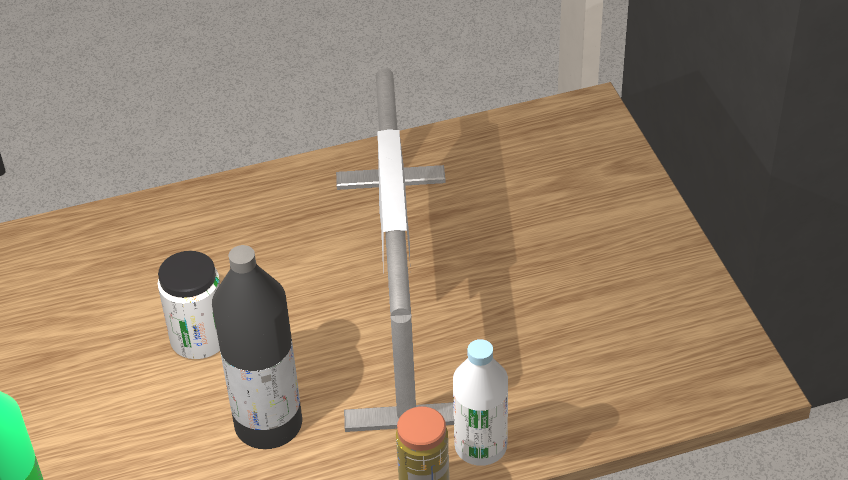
sensor-to-jar at pixel column 189, row 303 distance: 2.06 meters
camera depth of the point at column 38, row 469: 1.86 meters
range the point at column 393, row 406 to the jar at pixel column 189, row 303: 0.29 meters
the bottle at pixel column 257, row 353 camera range: 1.91 meters
